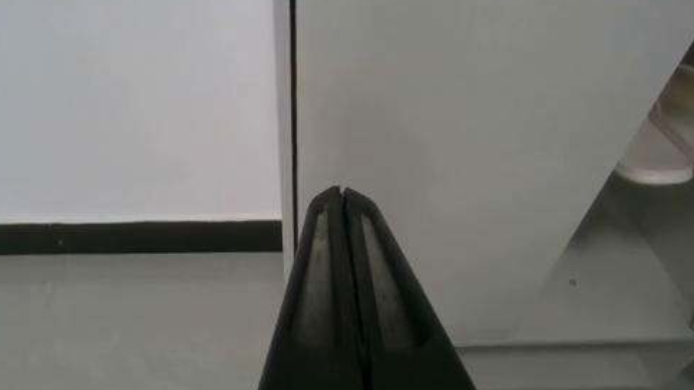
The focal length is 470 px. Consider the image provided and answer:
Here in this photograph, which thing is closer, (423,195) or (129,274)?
(423,195)

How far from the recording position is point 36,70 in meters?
0.546

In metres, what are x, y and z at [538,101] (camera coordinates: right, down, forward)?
(0.120, -0.059, 0.314)

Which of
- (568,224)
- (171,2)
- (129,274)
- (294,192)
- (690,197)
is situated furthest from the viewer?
(129,274)

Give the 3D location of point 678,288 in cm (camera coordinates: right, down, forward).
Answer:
(40.7, 11.7, 61.3)

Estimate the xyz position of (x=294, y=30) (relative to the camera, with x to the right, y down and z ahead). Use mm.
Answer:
(-29, -88, 258)

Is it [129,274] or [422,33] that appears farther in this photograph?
[129,274]

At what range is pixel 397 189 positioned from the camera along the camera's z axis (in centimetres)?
35.0

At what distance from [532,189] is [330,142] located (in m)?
0.163

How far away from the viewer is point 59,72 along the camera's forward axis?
550mm

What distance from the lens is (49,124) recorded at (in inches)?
23.32

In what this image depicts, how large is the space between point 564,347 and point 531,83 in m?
0.489

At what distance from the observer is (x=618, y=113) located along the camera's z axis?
1.087ft

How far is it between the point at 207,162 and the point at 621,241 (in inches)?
22.61

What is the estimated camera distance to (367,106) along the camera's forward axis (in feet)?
0.978

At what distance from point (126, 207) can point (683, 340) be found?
0.746m

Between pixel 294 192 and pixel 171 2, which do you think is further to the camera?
pixel 171 2

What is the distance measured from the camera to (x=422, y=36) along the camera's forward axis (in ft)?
0.896

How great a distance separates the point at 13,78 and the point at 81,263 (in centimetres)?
31.2

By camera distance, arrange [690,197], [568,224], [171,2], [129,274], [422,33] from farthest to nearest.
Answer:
[129,274] → [690,197] → [171,2] → [568,224] → [422,33]

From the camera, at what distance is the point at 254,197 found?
70.5 centimetres

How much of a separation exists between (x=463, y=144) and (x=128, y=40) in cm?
41.6

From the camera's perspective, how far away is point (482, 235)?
39.8cm
